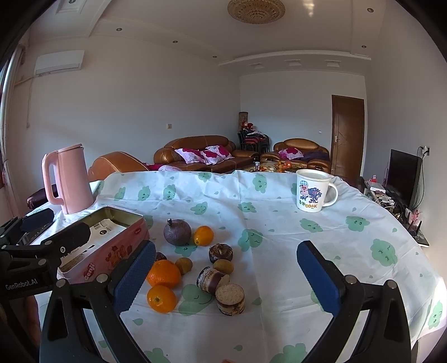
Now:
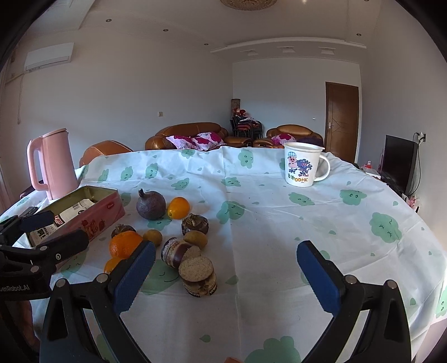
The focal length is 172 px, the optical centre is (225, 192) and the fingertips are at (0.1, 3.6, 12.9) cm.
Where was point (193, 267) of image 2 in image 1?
[228, 293]
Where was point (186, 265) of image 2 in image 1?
[221, 292]
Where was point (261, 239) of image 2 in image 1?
[278, 265]
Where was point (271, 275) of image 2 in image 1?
[287, 296]
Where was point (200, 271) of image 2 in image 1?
[234, 296]
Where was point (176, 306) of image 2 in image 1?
[212, 324]
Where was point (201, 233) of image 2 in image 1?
[227, 261]
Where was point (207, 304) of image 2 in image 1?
[237, 320]
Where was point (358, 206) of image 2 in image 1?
[361, 233]
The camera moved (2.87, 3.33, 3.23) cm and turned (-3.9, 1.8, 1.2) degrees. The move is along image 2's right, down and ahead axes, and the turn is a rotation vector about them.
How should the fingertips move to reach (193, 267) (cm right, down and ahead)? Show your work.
In image 1: (228, 293)
Lens distortion: too large to triangulate
Estimated depth ≈ 14.6 cm
Right of the camera ≈ -3.0 cm
Down from the camera ≈ 6.9 cm
From the fingertips = (right, down, depth) - fingertips = (-3.0, 6.9, 14.6) - (0.1, 3.6, 12.9) = (-3.1, 3.3, 1.7) cm
If I closed now, would that point be between the fingertips? no
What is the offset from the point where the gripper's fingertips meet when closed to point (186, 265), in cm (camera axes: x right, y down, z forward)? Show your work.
In image 1: (221, 292)
Lens distortion: too large to triangulate
Estimated depth ≈ 14.8 cm
Right of the camera ≈ -3.7 cm
Down from the camera ≈ 6.9 cm
From the fingertips = (right, down, depth) - fingertips = (-3.7, 6.9, 14.8) - (0.1, 3.6, 12.9) = (-3.8, 3.3, 1.9) cm
If I closed now, would that point be between the fingertips? no
